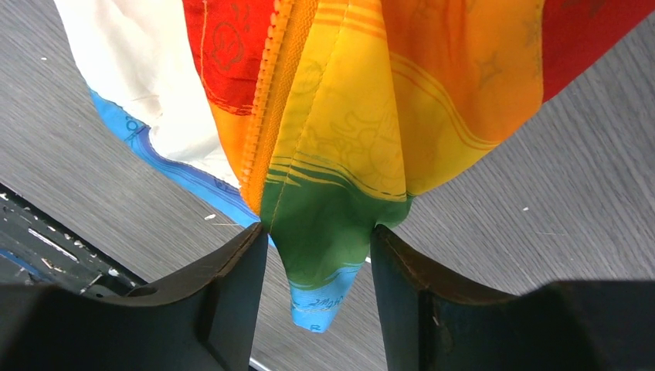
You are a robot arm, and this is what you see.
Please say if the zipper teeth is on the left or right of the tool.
left
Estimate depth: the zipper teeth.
9.9 cm
